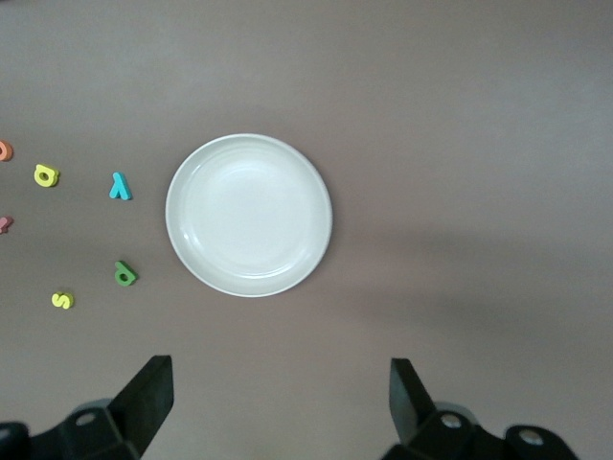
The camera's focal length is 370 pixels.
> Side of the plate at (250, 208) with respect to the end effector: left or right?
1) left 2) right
1) left
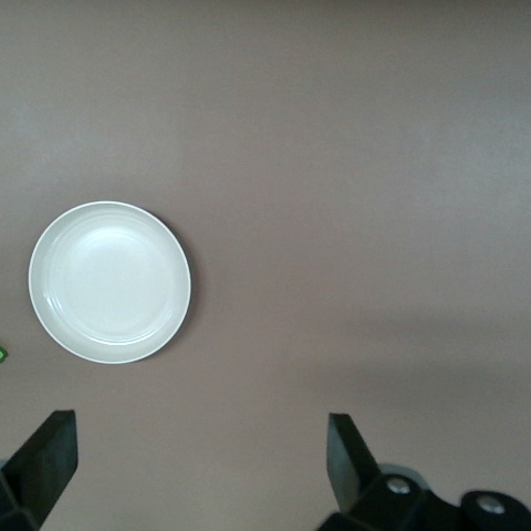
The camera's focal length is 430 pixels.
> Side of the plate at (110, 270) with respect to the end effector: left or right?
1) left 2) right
1) left
